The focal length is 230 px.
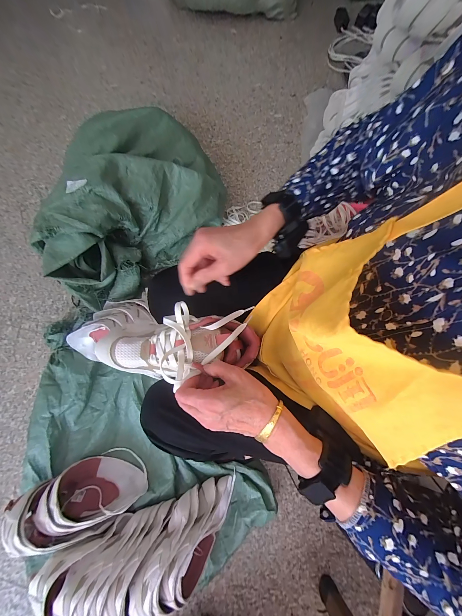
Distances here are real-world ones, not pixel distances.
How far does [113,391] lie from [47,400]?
0.200 meters

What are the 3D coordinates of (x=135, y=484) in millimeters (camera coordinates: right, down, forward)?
(-275, 509, 650)

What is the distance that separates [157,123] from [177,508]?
1.102 metres

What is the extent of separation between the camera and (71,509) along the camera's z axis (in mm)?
590

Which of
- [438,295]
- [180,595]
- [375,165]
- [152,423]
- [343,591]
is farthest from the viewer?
[343,591]

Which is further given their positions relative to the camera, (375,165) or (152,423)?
(152,423)

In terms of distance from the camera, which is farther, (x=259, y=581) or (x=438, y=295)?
(x=259, y=581)

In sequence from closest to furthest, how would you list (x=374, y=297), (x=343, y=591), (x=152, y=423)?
(x=374, y=297), (x=152, y=423), (x=343, y=591)

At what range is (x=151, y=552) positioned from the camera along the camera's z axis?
0.531 m

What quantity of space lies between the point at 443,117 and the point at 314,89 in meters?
1.067

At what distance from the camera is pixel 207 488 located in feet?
2.041

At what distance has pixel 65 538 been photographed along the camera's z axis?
1.798 ft

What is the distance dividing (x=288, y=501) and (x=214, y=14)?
1817 mm

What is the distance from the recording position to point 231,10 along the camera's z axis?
87.5 cm

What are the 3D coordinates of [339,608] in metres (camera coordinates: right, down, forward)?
(0.247, 0.686, 0.513)

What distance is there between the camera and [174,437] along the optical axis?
338 mm

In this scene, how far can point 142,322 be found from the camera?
0.667 meters

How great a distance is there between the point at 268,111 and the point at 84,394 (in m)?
1.278

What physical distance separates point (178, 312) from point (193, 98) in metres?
1.104

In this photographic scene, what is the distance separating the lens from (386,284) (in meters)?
0.214

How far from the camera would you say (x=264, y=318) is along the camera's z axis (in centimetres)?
37.8

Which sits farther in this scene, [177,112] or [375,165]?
[177,112]

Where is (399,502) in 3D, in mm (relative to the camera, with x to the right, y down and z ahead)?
(170, 197, 228)
